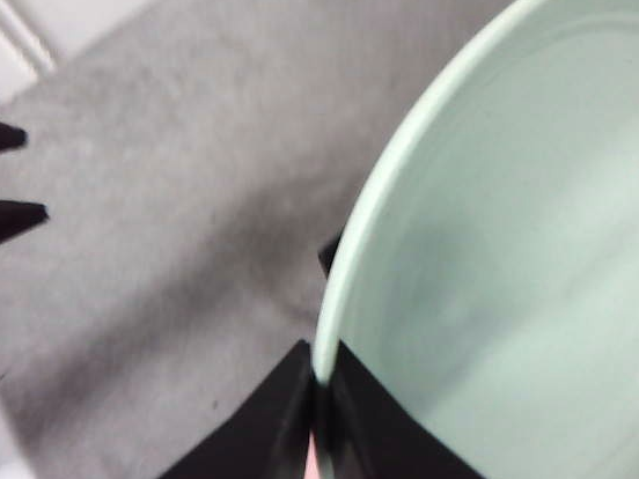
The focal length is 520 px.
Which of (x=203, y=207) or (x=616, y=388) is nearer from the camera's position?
(x=616, y=388)

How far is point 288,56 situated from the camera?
614 millimetres

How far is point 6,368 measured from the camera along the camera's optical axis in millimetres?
498

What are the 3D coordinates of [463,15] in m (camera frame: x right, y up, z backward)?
(0.163, 0.254, -0.591)

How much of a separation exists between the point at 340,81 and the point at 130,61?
278mm

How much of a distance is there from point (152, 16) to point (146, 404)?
1.646ft

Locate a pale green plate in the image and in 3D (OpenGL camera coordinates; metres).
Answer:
[518, 269], at (0.059, -0.009, -0.155)

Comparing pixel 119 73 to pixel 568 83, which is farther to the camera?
pixel 119 73

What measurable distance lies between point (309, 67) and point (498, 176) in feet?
1.637

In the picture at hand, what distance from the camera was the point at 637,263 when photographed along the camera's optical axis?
0.178 meters

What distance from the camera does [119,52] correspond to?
671mm

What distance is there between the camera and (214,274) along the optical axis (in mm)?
503

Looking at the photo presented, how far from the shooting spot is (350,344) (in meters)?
0.128

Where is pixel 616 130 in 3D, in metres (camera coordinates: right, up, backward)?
(0.086, 0.032, -0.152)

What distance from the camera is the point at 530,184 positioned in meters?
0.145

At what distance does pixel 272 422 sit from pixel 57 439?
0.458 m

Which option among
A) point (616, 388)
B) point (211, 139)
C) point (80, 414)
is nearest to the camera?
point (616, 388)

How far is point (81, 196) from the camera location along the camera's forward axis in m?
0.576
